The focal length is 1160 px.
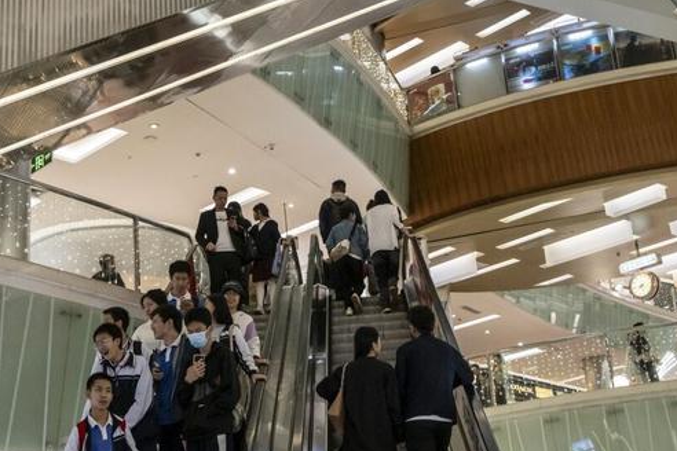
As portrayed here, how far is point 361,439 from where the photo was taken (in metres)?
6.43

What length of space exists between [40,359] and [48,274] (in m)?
0.84

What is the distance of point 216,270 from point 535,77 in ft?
28.1

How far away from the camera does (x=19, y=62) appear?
25.1ft

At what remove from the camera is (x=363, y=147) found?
57.7 ft

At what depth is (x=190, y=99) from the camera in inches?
561

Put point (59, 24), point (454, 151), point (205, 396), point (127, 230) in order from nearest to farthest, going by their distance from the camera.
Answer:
point (205, 396)
point (59, 24)
point (127, 230)
point (454, 151)

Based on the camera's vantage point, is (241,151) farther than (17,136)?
Yes

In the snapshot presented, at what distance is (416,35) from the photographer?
82.1ft

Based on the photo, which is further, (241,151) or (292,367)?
(241,151)

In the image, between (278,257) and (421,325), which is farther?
(278,257)

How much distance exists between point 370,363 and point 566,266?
56.1 feet

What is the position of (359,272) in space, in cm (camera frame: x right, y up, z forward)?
(21, -48, 1188)

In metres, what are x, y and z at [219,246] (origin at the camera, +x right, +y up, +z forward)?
(-1.27, -0.23, 12.25)

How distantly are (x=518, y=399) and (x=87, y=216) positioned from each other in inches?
318

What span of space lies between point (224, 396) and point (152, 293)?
77.9 inches

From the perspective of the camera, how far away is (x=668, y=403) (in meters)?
16.9

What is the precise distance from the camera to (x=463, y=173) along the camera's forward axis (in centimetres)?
1916

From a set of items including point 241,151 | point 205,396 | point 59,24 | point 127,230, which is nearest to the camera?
point 205,396

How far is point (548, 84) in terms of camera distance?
18730 millimetres

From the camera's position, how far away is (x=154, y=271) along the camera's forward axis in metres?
12.6

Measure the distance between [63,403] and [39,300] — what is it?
1009mm

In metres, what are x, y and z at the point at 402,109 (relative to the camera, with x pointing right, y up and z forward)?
(1.06, 1.97, 19.77)
